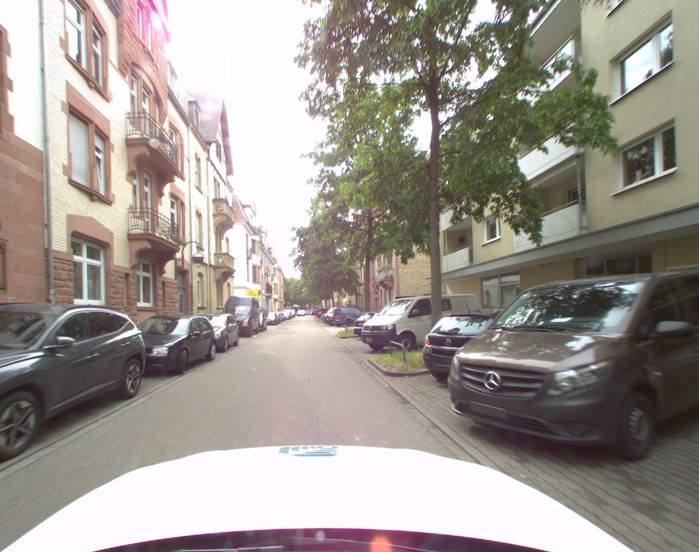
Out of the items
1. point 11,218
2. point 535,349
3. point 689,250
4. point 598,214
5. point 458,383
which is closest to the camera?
point 535,349

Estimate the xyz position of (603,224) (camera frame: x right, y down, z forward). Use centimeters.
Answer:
(800, -155, 1301)

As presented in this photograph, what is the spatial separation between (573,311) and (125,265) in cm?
1325

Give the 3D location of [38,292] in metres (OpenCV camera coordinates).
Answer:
(-7.67, 0.37, 8.00)

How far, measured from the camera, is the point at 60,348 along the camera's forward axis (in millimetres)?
4266

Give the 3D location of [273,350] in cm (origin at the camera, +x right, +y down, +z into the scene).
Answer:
(-302, 289, 1367)

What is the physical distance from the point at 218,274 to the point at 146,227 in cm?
1011

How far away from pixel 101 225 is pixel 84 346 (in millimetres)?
8095

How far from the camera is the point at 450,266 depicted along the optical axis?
79.9 feet

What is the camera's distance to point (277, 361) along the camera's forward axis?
10.7 m

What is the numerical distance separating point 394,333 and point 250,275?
1297 inches

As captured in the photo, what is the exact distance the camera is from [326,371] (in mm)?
8928

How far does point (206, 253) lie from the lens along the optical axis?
23199mm

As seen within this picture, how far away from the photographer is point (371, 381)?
7.75 meters

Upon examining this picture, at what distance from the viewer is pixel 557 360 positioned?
3786 millimetres

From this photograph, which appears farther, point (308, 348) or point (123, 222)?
point (308, 348)

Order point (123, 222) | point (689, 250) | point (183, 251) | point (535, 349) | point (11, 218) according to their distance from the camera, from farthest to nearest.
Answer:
point (183, 251), point (123, 222), point (689, 250), point (11, 218), point (535, 349)

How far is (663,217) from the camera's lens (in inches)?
372

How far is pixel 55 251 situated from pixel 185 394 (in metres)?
6.08

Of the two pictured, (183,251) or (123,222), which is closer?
(123,222)

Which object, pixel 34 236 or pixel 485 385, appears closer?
pixel 485 385

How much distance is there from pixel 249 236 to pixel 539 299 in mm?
39857

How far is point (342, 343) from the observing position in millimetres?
17233
